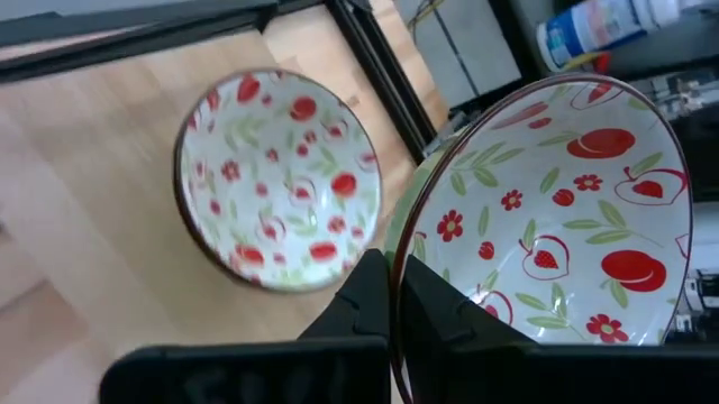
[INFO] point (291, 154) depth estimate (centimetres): 23.1
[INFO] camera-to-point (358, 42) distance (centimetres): 57.1
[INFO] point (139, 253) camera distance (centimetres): 20.0
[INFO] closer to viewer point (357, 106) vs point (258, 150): point (258, 150)
